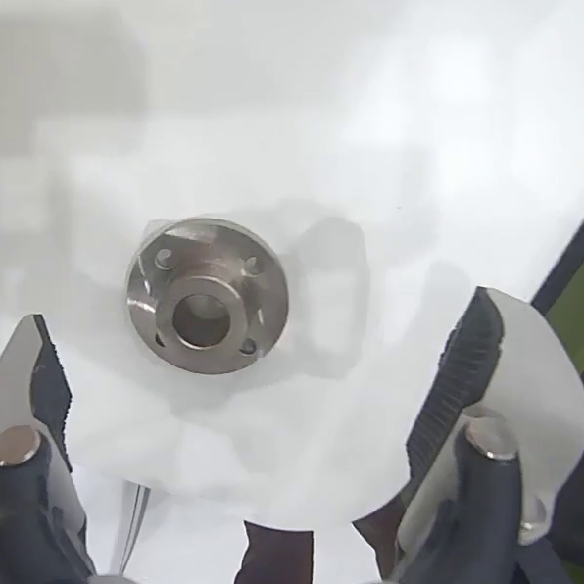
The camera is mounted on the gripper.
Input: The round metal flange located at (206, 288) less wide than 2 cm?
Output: Nope.
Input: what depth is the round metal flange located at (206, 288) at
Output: 15.1 cm.
